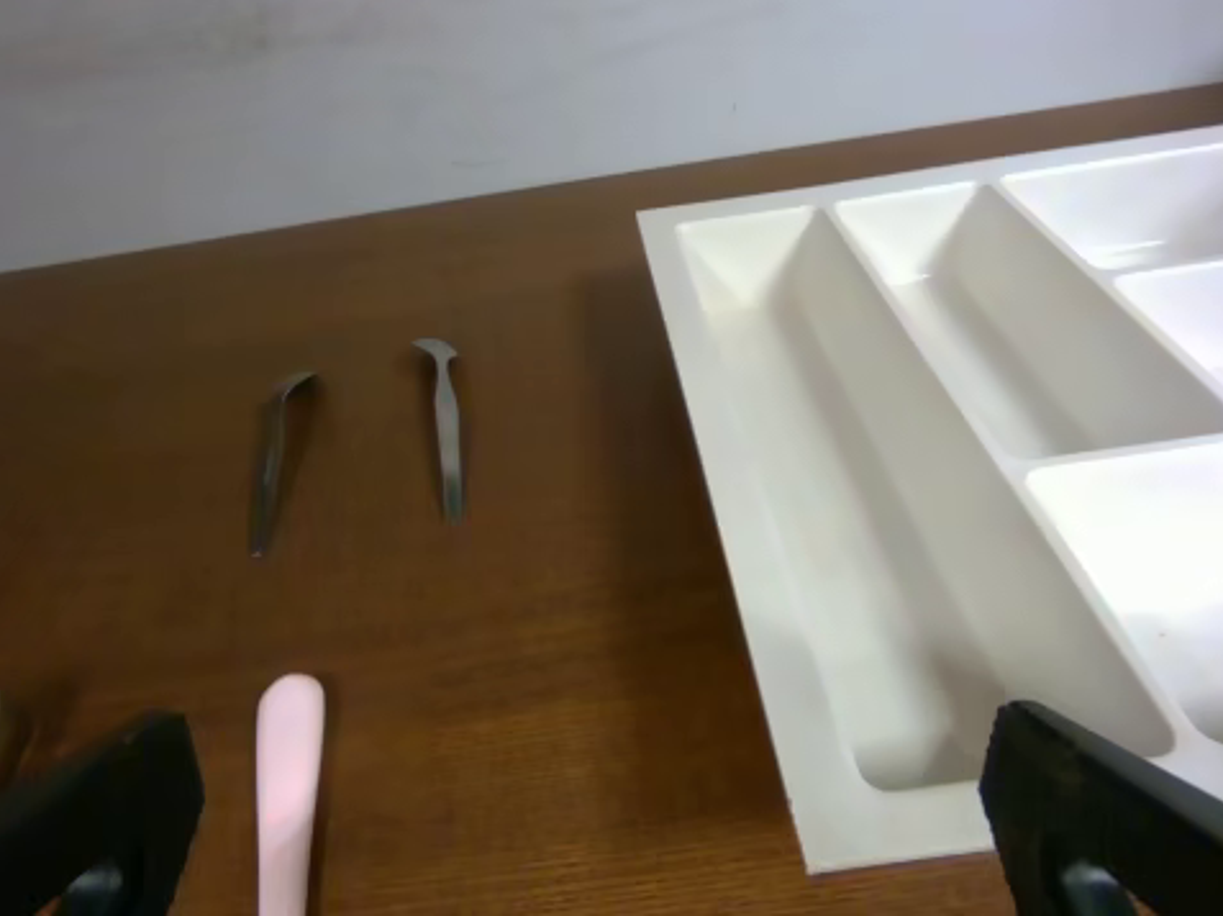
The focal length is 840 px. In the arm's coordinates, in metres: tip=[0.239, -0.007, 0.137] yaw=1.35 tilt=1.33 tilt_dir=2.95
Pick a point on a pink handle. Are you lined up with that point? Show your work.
Pink handle: pixel (288, 788)
Where the gripper would land, going straight down: below the image
Error right in the image: about -0.111 m
Error up in the image: about 0.076 m
Image right, in the arm's axes = (cos(yaw), sin(yaw)) = (cos(1.35), sin(1.35)) = (0.219, 0.976)
Image up, in the arm's axes = (-sin(yaw), cos(yaw)) = (-0.976, 0.219)
Move = error right * image right + error up * image up = -0.111 * (0.219, 0.976) + 0.076 * (-0.976, 0.219) = (-0.098, -0.092) m
New position = tip + move = (0.239, -0.007) + (-0.098, -0.092) = (0.141, -0.099) m
Distance to move = sqrt((-0.098)^2 + (-0.092)^2) = 0.134 m
Lined up (within 0.02 m)? 0.134 >= 0.02, so no
